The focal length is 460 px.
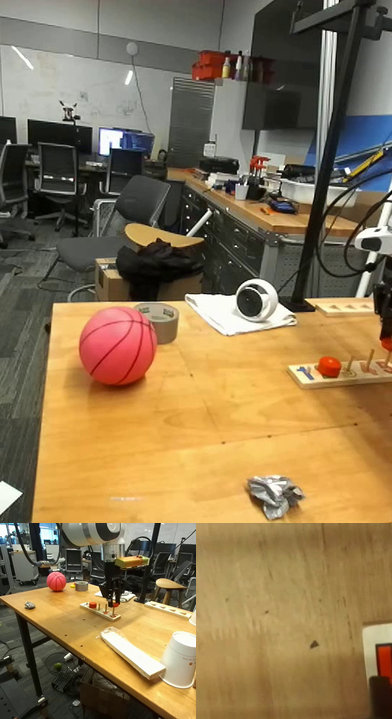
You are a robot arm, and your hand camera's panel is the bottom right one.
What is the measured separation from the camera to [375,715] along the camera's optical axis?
0.434ft

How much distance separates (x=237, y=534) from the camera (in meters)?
0.225

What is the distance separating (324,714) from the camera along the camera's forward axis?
0.231 meters

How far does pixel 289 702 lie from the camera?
0.233 meters

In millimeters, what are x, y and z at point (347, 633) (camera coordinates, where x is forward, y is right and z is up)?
(223, 26, -6)

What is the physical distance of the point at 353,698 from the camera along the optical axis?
227mm

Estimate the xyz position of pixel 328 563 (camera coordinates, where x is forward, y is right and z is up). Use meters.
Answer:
(0.219, 0.017, 0.027)

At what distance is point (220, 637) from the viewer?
0.768ft

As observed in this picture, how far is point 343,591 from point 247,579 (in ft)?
0.152

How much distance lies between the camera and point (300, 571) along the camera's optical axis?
0.222m

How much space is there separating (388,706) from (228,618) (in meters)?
0.115

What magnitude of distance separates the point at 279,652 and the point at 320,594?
0.035m

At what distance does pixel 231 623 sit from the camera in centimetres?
23.2

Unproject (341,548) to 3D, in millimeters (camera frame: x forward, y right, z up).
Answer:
(217, 23, 34)

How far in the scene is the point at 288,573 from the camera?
22.3cm
